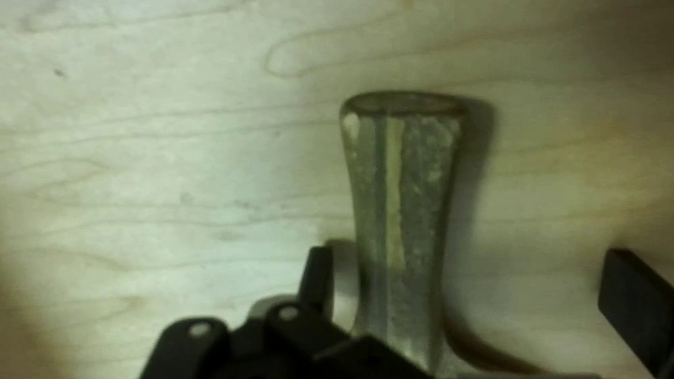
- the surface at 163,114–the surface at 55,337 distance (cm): 10.1
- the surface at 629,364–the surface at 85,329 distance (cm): 19.6
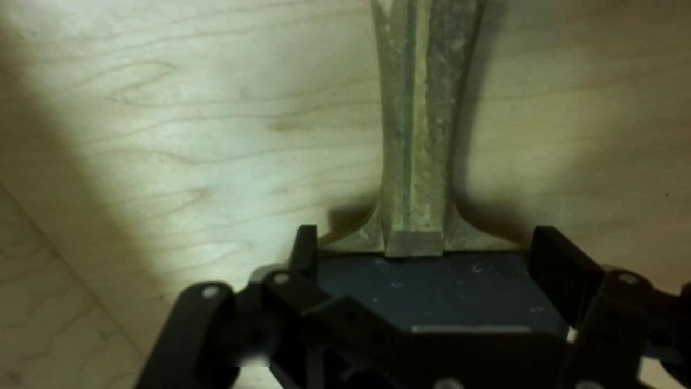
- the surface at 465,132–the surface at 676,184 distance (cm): 9.2
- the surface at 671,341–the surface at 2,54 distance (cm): 22.6
